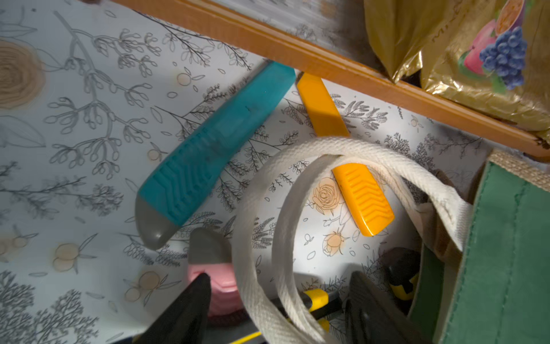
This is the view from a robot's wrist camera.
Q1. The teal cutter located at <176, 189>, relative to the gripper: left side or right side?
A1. left

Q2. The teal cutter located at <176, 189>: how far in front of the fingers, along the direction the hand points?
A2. 4.0 centimetres

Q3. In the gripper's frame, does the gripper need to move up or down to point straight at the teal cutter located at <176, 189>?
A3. up

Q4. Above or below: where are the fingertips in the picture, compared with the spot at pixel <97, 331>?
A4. above

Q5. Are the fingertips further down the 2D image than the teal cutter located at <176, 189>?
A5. yes

